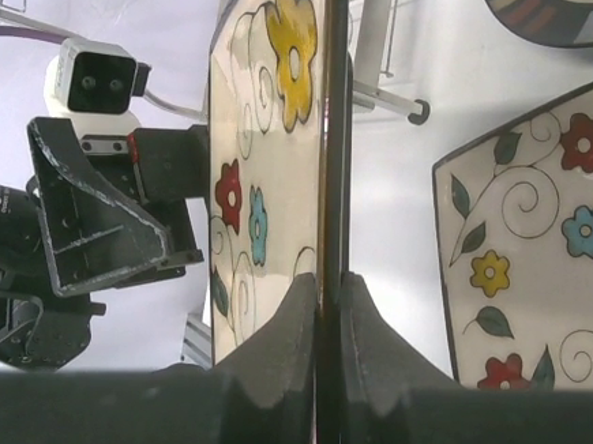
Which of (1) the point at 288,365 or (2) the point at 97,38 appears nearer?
(1) the point at 288,365

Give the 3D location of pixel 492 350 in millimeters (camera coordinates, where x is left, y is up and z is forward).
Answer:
(-143, -94, 378)

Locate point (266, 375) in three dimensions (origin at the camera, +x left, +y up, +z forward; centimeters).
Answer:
(0.4, -2.2, 7.7)

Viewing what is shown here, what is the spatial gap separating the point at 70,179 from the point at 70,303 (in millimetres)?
158

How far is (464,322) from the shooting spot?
399mm

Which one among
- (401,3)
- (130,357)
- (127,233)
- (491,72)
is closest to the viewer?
(127,233)

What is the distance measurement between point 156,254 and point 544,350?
25.9 centimetres

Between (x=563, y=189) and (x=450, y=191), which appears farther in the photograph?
(x=450, y=191)

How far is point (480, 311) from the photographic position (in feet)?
1.284

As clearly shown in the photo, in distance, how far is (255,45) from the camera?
0.654ft

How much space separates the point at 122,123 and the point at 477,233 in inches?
10.69

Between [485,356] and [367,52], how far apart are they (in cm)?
27.2

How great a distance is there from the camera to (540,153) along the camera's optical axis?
363 mm

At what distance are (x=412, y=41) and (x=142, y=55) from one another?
486 millimetres

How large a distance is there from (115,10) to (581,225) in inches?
29.00

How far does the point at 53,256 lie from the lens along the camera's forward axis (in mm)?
288

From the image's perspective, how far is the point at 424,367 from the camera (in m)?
0.081

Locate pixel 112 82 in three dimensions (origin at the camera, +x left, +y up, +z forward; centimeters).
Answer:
(12.0, 9.1, 35.5)

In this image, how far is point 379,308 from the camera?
0.508 m

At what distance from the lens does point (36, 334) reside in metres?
0.406

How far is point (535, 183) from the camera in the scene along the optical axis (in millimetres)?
366

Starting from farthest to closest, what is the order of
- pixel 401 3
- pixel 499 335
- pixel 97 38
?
1. pixel 97 38
2. pixel 401 3
3. pixel 499 335

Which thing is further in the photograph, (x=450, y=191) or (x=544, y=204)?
(x=450, y=191)
